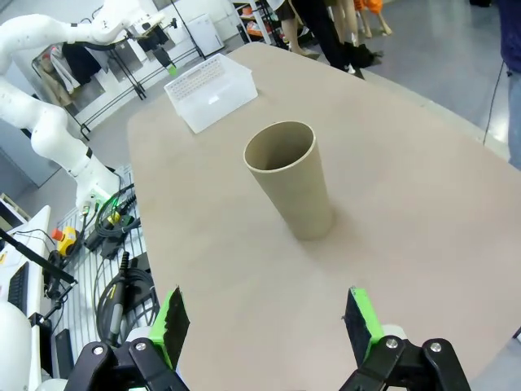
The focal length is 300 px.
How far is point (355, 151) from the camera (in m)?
0.49
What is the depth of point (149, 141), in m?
0.80
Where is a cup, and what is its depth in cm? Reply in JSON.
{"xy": [289, 180], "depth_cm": 31.4}
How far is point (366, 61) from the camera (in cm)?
214.3
